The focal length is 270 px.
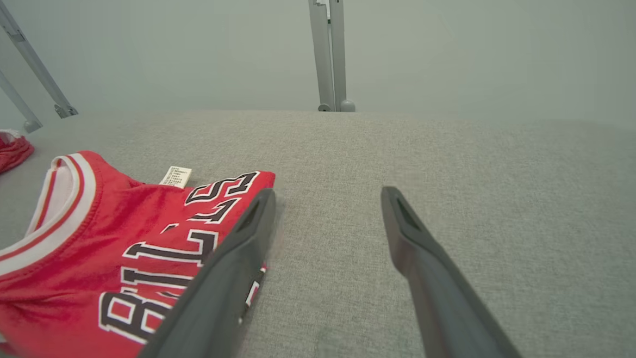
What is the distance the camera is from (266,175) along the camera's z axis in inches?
8.97

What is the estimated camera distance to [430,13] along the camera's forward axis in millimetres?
537

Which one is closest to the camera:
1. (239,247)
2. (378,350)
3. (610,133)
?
(239,247)

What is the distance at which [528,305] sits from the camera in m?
0.168

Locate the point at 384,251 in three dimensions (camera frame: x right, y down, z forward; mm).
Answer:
(51, 56, 207)

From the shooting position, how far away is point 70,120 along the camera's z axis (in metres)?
0.510

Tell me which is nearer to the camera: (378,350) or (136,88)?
(378,350)

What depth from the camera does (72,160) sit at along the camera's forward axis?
0.241 meters

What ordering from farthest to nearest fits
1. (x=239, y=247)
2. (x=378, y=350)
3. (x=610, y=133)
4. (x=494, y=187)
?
(x=610, y=133)
(x=494, y=187)
(x=378, y=350)
(x=239, y=247)

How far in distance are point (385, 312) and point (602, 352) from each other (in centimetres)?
12.5

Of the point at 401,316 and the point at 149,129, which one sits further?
the point at 149,129

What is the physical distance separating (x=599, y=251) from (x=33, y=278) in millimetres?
401

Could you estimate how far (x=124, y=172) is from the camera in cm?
32.4

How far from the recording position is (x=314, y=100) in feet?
2.366

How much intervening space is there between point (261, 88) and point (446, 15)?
47.0 centimetres

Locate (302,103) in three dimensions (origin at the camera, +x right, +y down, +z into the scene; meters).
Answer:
(-0.043, -0.206, 0.731)

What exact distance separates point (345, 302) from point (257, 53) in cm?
65.5

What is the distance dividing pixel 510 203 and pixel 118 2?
94.2 cm

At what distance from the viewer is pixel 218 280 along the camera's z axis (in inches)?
2.80

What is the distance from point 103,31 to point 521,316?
1.057 meters

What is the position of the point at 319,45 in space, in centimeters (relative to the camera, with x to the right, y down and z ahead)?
(0.3, -31.7, 62.9)

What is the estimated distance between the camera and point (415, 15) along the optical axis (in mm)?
547

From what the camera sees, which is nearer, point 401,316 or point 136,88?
point 401,316
